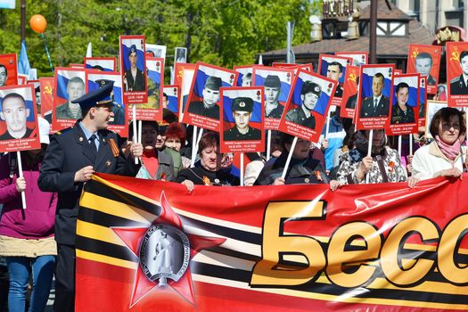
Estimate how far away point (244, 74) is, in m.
13.133
